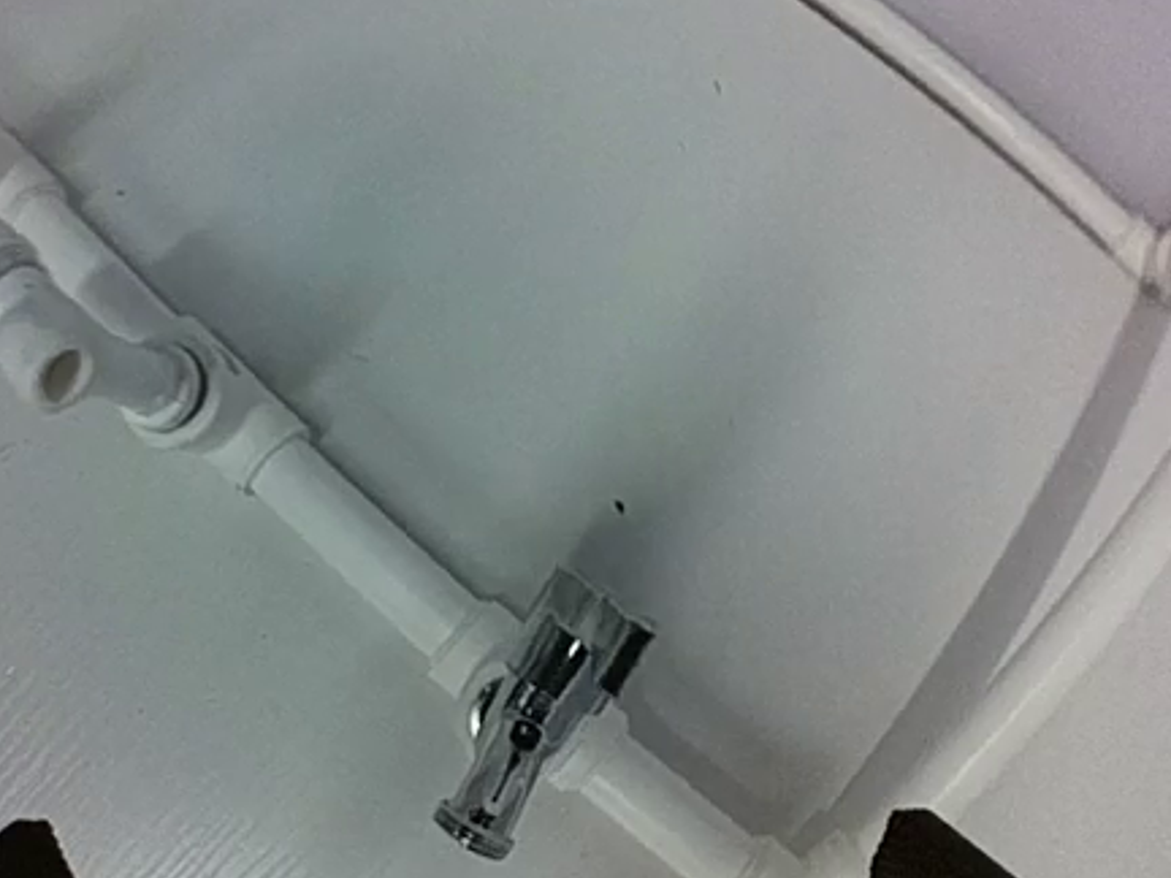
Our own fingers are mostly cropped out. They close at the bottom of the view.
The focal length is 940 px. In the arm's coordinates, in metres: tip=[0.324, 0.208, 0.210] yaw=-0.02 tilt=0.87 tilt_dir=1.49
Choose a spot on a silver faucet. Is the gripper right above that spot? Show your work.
Silver faucet: at (581, 651)
Spot straight below the gripper: (447, 830)
Gap right in the image ≈ 0.031 m
Gap up in the image ≈ 0.043 m
Image right, in the arm's axes = (cos(yaw), sin(yaw)) = (cos(-0.02), sin(-0.02)) = (1.000, -0.020)
Image up, in the arm's axes = (-sin(yaw), cos(yaw)) = (0.020, 1.000)
Move = gap right · image right + gap up · image up = 0.031 · (1.000, -0.020) + 0.043 · (0.020, 1.000) = (0.032, 0.042) m
Goal = tip + move = (0.324, 0.208) + (0.032, 0.042) = (0.356, 0.250) m
Distance to move = √(0.032² + 0.042²) = 0.053 m
Lined up (within 0.02 m)? 0.053 ≥ 0.02, so no
